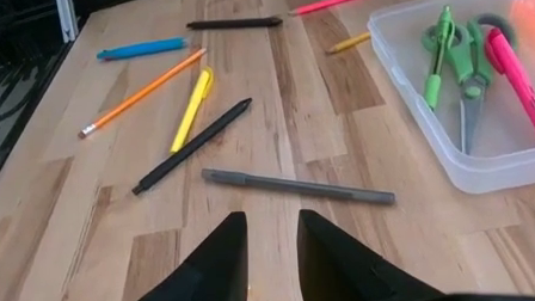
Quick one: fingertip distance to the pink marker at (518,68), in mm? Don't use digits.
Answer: two hundred ninety-one millimetres
